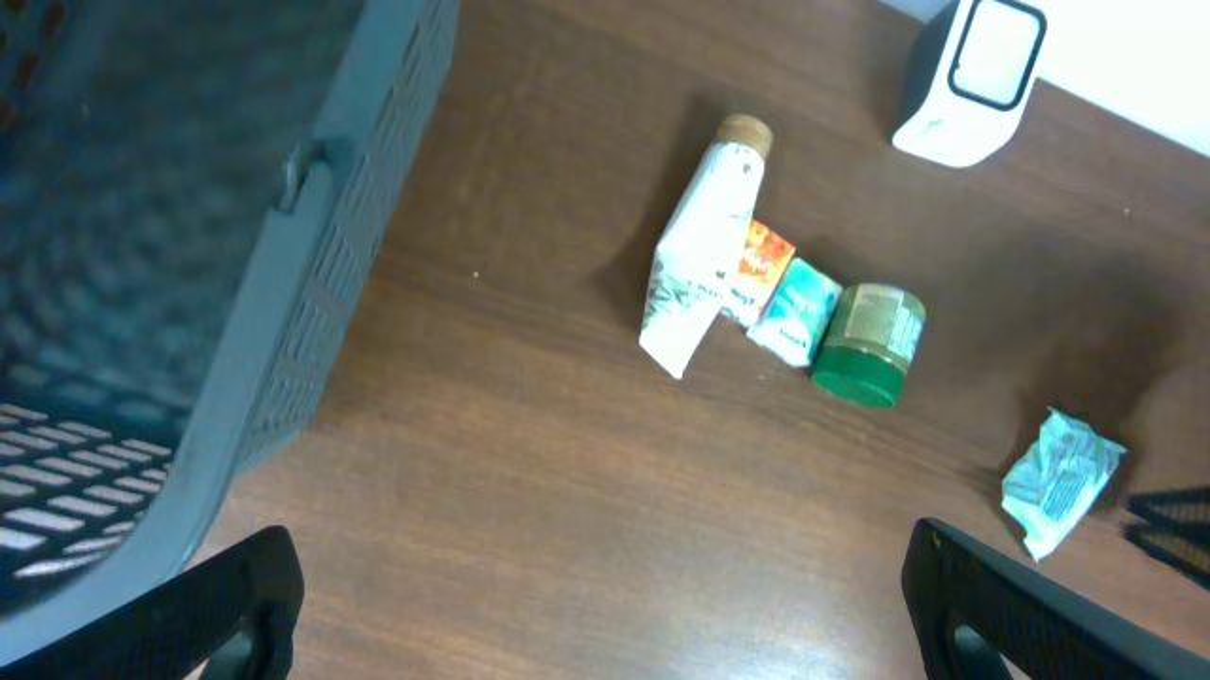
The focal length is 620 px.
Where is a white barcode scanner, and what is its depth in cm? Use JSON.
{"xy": [976, 50], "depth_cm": 50.7}
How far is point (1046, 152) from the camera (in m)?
0.605
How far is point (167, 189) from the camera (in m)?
0.407
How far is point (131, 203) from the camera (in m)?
0.401
